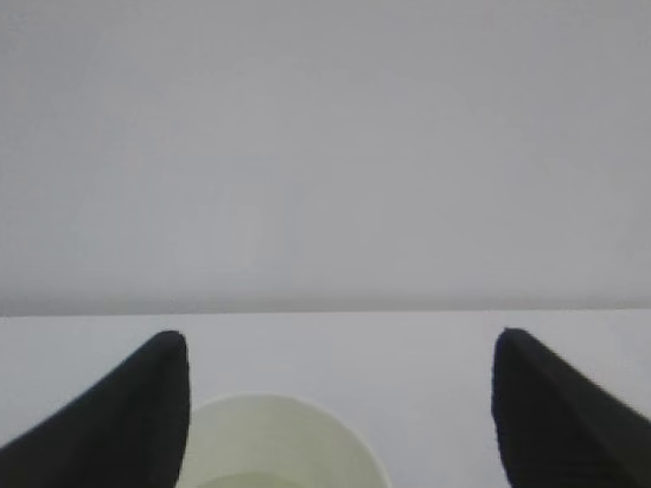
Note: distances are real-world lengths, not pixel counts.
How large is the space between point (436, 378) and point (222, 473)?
23.7 cm

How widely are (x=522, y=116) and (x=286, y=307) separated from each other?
0.242 m

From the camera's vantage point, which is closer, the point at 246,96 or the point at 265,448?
the point at 265,448

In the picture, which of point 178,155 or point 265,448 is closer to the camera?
point 265,448

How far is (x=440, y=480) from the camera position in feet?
1.170

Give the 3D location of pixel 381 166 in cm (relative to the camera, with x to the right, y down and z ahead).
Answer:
(4.2, -5.9, 43.8)

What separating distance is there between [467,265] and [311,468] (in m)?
0.313

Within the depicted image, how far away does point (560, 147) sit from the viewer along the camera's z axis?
466mm

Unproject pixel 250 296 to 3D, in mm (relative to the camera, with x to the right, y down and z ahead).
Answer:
(-60, 42, 473)

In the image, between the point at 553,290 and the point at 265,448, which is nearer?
the point at 265,448

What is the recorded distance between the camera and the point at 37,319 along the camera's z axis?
1.366 feet

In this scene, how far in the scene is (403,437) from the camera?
0.382m

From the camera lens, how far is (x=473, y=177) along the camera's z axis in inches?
18.21

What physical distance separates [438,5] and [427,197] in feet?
0.477

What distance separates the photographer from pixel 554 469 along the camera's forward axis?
0.086m

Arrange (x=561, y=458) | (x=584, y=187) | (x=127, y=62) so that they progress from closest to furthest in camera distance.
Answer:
(x=561, y=458)
(x=127, y=62)
(x=584, y=187)

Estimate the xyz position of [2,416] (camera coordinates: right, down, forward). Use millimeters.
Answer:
(-182, 97, 339)

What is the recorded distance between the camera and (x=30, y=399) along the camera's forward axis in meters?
0.352

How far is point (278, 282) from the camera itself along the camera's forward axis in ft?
1.549

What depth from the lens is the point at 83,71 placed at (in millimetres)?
352

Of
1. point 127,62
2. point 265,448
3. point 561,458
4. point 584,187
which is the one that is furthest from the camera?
point 584,187

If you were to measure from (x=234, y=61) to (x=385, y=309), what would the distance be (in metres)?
0.256

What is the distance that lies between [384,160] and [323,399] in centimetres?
17.8
